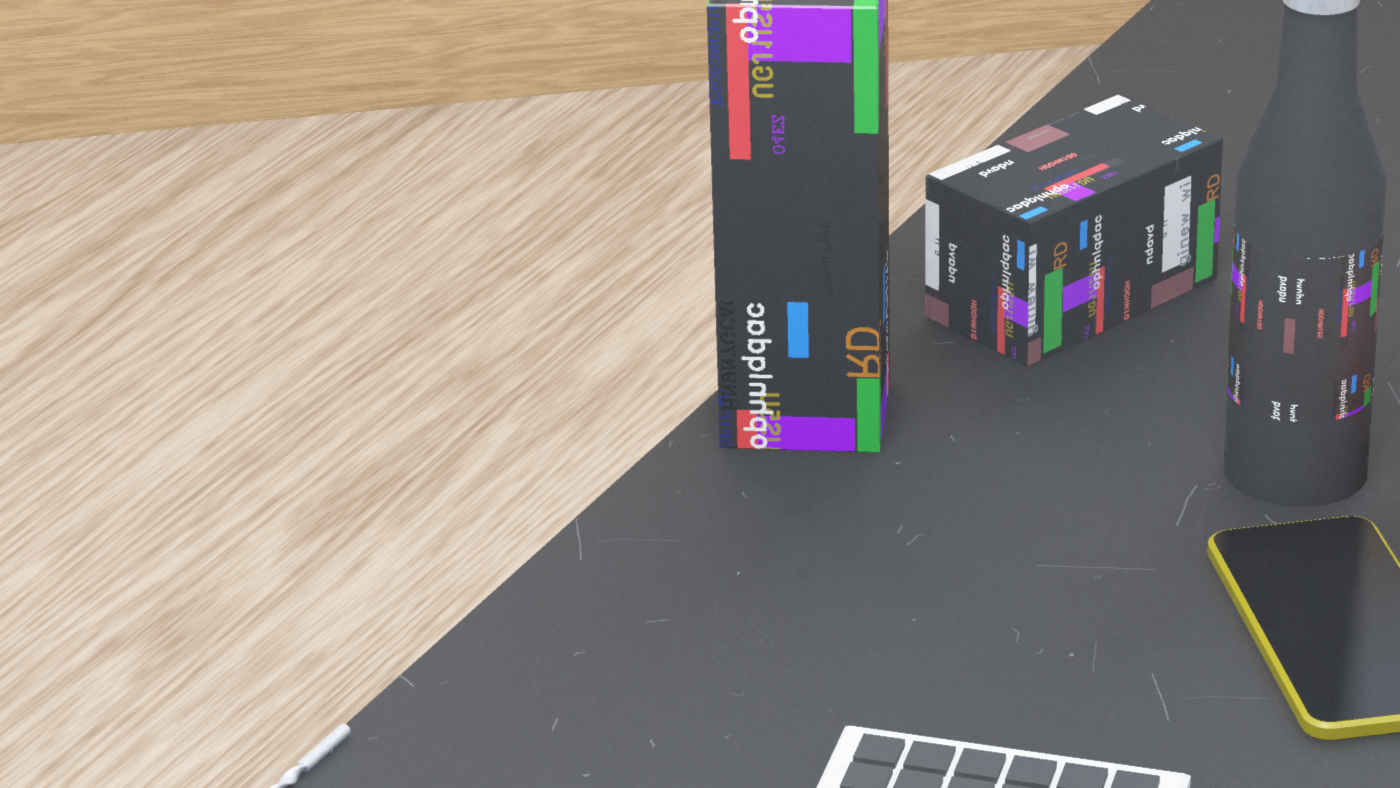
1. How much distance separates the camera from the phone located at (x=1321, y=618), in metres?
1.50 m
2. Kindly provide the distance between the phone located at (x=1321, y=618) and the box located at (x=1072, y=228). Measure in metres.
0.26 m
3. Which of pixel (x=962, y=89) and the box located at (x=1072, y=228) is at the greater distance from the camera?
Pixel (x=962, y=89)
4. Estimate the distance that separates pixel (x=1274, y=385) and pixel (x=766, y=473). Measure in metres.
0.22 m
